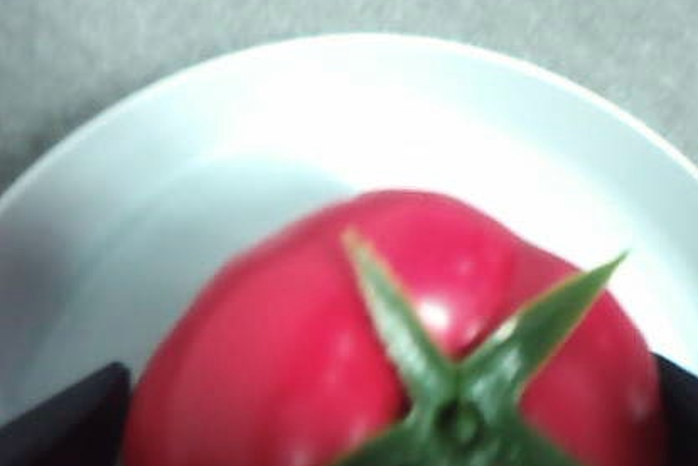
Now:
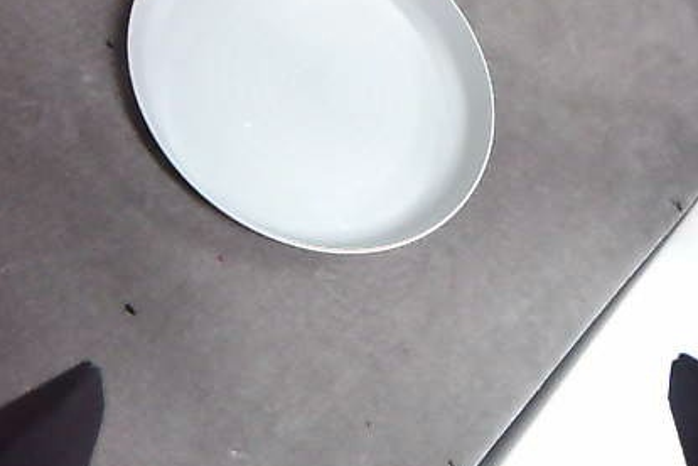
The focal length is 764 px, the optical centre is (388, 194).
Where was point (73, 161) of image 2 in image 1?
out of view
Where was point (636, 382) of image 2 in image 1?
out of view
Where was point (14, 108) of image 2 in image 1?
out of view
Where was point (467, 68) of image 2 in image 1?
out of view
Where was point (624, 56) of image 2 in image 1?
out of view
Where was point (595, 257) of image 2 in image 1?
out of view
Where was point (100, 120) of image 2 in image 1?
out of view
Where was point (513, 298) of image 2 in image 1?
out of view
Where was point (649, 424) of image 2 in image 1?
out of view
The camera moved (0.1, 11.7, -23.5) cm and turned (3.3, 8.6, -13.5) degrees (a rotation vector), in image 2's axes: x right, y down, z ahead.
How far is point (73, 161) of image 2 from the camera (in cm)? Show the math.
Match in image 1: out of view, so can't triangulate
Depth by eye ≈ 32.6 cm
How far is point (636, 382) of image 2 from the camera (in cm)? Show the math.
Match in image 1: out of view, so can't triangulate
Depth by eye ≈ 40.7 cm
